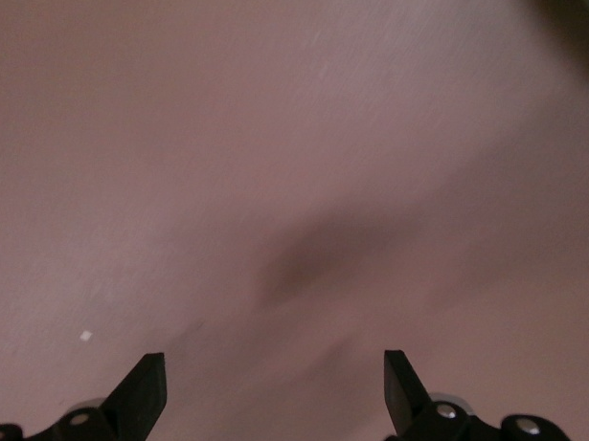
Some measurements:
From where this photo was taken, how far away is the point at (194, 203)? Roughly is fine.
19 cm

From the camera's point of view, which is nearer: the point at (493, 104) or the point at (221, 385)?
The point at (493, 104)

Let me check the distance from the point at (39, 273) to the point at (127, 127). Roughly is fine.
10 cm

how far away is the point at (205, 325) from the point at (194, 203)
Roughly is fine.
7 cm

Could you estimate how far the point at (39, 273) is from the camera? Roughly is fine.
21 cm

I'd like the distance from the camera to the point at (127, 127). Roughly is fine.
19 cm

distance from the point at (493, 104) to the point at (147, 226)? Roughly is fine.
19 cm

